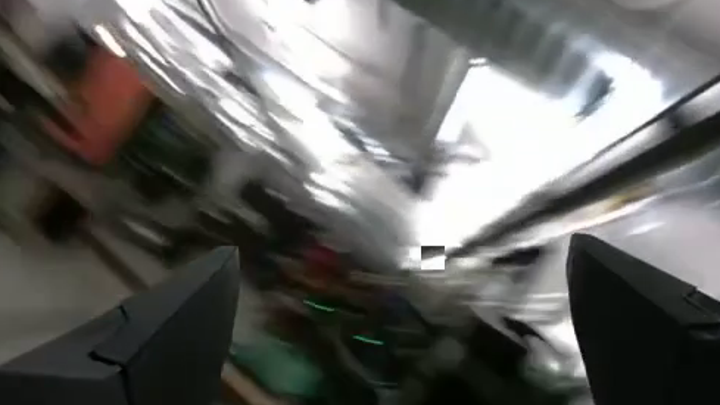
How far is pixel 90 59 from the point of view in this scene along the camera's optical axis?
3520 mm

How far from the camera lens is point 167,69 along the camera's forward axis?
3.744 metres

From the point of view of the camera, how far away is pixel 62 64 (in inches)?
135.02

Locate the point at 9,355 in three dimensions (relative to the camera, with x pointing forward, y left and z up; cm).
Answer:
(223.3, 171.5, -75.1)

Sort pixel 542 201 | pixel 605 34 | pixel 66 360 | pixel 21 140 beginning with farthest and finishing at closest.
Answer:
pixel 21 140, pixel 542 201, pixel 605 34, pixel 66 360

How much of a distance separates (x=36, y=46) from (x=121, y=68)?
59.8cm

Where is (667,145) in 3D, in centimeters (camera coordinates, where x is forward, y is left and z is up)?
(167.5, -104.5, 19.7)

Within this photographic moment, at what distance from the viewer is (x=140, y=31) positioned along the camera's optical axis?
11.855 feet

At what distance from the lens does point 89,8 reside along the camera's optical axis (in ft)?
11.319

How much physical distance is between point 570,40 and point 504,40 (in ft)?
0.997

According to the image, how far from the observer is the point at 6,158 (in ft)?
9.431

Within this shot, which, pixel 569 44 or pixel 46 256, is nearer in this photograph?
pixel 569 44

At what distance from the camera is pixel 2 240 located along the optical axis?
10.284 feet

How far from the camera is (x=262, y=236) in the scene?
432.0 cm

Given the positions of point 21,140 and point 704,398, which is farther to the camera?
point 21,140

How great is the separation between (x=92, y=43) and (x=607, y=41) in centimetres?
348.7

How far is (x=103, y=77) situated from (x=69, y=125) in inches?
18.11

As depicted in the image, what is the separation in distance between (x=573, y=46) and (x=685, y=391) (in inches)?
93.23

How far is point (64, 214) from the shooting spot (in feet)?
11.851

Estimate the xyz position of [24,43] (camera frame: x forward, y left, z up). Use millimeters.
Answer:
(3294, 2476, 1172)

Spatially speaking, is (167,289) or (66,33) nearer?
(167,289)

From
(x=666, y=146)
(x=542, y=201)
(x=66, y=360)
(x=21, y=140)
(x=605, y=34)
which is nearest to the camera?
(x=66, y=360)

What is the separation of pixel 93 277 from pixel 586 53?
371.2cm
